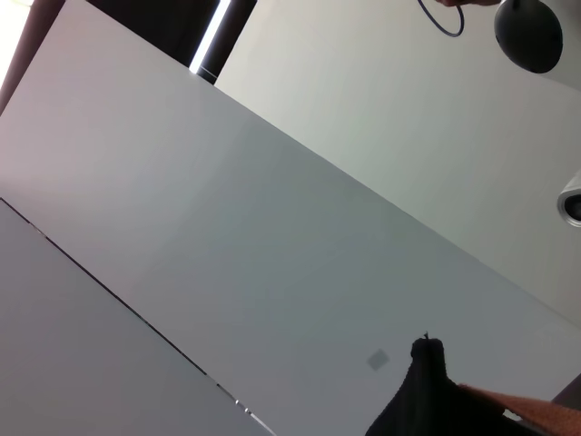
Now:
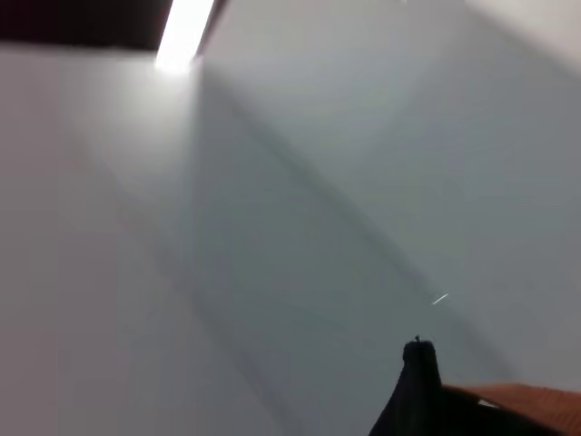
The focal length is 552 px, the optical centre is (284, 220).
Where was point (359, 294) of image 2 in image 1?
[165, 409]
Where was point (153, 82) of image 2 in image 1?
out of view
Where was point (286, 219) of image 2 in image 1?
[78, 338]
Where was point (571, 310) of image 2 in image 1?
[363, 387]
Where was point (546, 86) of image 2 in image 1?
[314, 186]
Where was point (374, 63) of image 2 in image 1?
[160, 170]
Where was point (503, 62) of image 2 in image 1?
[276, 166]
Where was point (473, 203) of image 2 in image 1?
[267, 297]
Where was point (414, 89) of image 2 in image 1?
[201, 193]
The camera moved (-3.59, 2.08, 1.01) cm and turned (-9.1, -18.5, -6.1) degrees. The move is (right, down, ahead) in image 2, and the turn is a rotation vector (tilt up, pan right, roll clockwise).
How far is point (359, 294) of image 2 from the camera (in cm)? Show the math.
Same point in image 1: (165, 409)
Lens distortion: small
With the camera's turn undone = (165, 409) rotated by (9.1, 18.5, 6.1) degrees = (333, 309)
Parallax in x = 333 - 359 = -26 px
Pixels from centre = 333 - 284 = 49 px
Depth = (focal length × move right - pixels from centre × move ahead) / parallax = (552 × (-3.59) - 49 × 1.01) / (-26) = (-1981.68 - 49.49) / (-26) = -2031.17 / (-26) = 78.1 cm
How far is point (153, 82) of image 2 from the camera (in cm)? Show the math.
Same point in image 1: out of view, so can't triangulate
Estimated depth ≈ 98.8 cm
